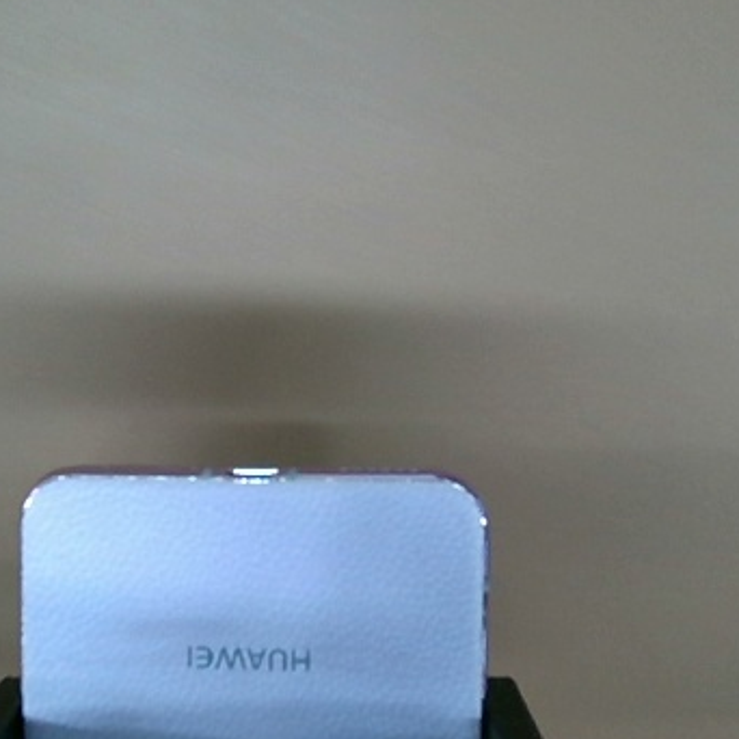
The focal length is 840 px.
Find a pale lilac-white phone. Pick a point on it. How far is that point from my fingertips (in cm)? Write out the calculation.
Where the fingertips would meet: at (256, 706), depth ≈ 16.4 cm
Pale lilac-white phone: at (256, 640), depth ≈ 12.4 cm
Forward = object depth − fingertip depth = 12.4 − 16.4 = -4.0 cm
Right of the fingertips ≈ 0.2 cm
Down from the fingertips ≈ -2.5 cm
Total distance = √(forward² + right² + down²) = √((-4.0)² + 0.2² + (-2.5)²) = 4.7 cm
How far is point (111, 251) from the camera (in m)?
0.23
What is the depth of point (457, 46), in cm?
22.5
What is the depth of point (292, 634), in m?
0.12
